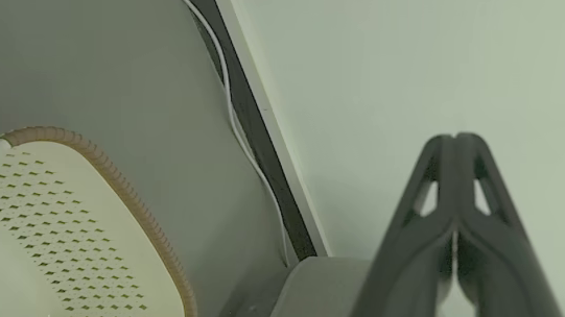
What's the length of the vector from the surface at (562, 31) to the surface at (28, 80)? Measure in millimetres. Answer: 530 millimetres.
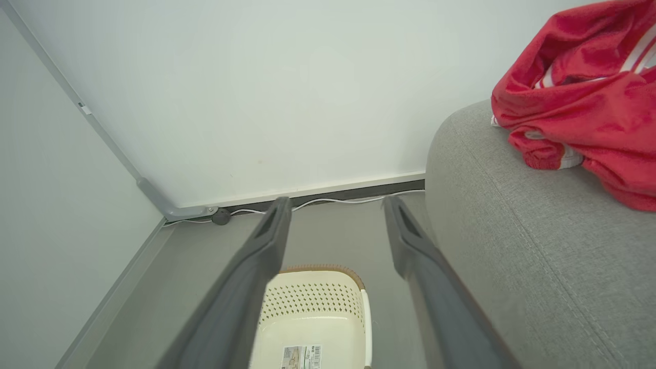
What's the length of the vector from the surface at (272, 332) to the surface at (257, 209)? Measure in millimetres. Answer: 397 millimetres.
